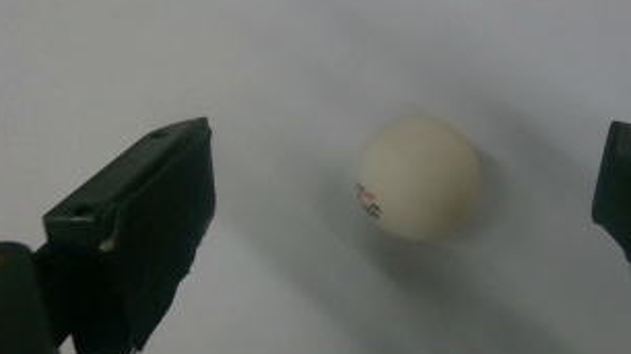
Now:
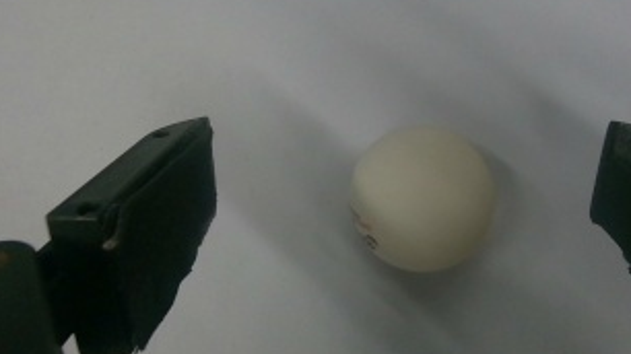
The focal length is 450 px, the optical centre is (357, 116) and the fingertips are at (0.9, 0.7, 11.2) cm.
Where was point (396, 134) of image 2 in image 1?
[394, 124]
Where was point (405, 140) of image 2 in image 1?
[402, 129]
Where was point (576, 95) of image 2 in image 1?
[562, 98]
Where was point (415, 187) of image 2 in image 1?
[412, 163]
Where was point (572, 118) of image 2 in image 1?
[563, 119]
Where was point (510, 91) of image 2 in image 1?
[500, 93]
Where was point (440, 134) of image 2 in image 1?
[433, 123]
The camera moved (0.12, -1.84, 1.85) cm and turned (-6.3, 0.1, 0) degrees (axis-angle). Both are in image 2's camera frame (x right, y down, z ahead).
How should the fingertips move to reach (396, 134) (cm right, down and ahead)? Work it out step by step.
Match in image 1: (394, 124)
Lens distortion: small
With the camera's turn undone = (394, 124) rotated by (6.3, -0.1, 0) degrees = (393, 74)
Shift in y = 74 - 134 = -60 px
Pixels from centre = 74 - 116 = -42 px
Depth = (focal length * move down - pixels from centre * move ahead) / shift = (450 * (-1.84) - (-42) * 1.85) / (-60) = (-828 - (-77.7)) / (-60) = -750.3 / (-60) = 12.5 cm
Right of the camera = (x - centre x) * depth / focal length = (396 - 357) * 12.5 / 450 = 1.1 cm
Down from the camera = (y - centre y) * depth / focal length = (134 - 116) * 12.5 / 450 = 0.5 cm
Offset = (right, down, depth) - fingertips = (1.1, 0.5, 12.5) - (0.9, 0.7, 11.2) = (0.2, -0.2, 1.3) cm
Between the fingers? maybe
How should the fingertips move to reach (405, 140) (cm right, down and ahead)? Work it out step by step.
Match in image 1: (402, 129)
Lens distortion: small
With the camera's turn undone = (402, 129) rotated by (6.3, -0.1, 0) degrees = (401, 79)
Shift in y = 79 - 140 = -61 px
Pixels from centre = 79 - 116 = -37 px
Depth = (focal length * move down - pixels from centre * move ahead) / shift = (450 * (-1.84) - (-37) * 1.85) / (-61) = (-828 - (-68.45)) / (-61) = -759.55 / (-61) = 12.5 cm
Right of the camera = (x - centre x) * depth / focal length = (405 - 357) * 12.5 / 450 = 1.3 cm
Down from the camera = (y - centre y) * depth / focal length = (140 - 116) * 12.5 / 450 = 0.7 cm
Offset = (right, down, depth) - fingertips = (1.3, 0.7, 12.5) - (0.9, 0.7, 11.2) = (0.4, 0.0, 1.3) cm
Between the fingers? maybe
